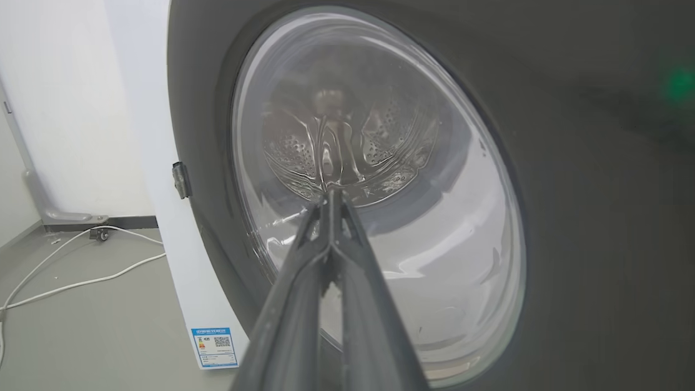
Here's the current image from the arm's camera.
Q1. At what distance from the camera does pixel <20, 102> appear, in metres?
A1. Around 0.84 metres.

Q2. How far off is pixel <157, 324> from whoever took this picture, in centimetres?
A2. Around 73 centimetres.

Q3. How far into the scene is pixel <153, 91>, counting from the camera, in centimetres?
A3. Around 36 centimetres.

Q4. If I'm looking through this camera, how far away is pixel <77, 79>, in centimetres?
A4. Around 83 centimetres.

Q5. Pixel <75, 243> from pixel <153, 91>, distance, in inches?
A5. Around 39 inches.

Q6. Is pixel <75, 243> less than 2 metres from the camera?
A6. Yep.

